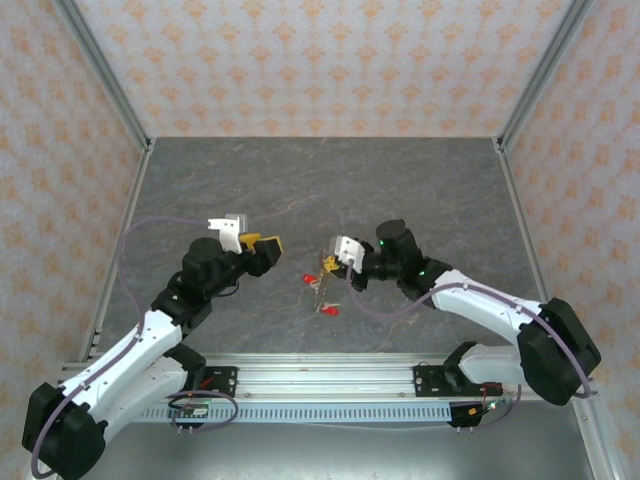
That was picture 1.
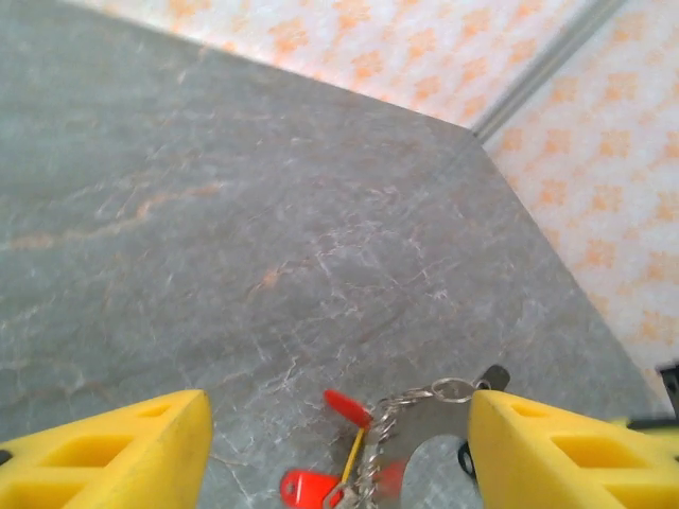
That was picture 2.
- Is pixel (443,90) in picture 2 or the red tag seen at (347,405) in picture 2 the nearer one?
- The red tag seen at (347,405) in picture 2 is closer to the camera.
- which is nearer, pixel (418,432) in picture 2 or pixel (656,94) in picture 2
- Pixel (418,432) in picture 2 sits closer.
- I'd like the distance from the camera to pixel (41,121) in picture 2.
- 327 mm.
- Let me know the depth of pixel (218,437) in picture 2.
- 259 mm or so.
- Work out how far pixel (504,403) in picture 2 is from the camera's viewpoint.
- That's 82 mm.
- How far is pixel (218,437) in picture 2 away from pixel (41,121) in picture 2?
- They're about 280 mm apart.
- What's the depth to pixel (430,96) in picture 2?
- I'd say 767 mm.
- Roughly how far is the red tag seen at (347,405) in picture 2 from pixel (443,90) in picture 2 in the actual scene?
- My estimate is 647 mm.
